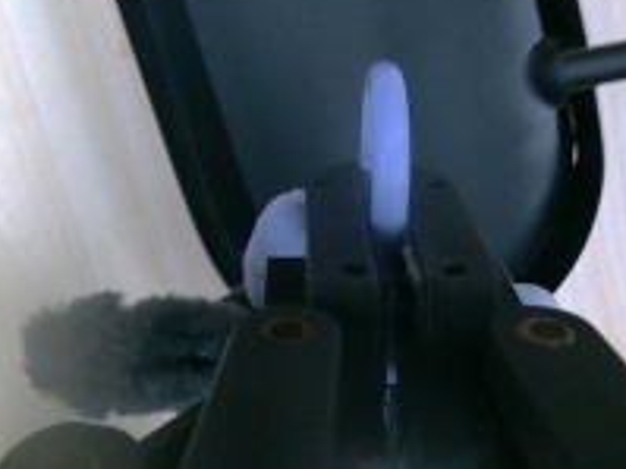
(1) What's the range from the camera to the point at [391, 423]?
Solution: about 3.4 in
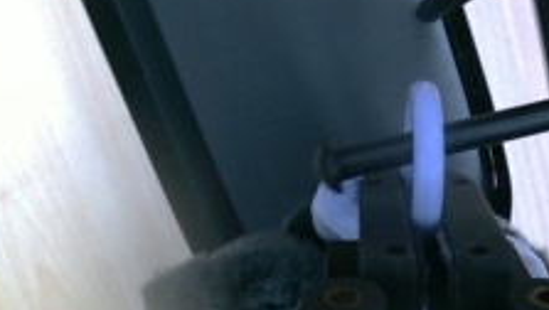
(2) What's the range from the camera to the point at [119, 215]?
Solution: about 11.5 in
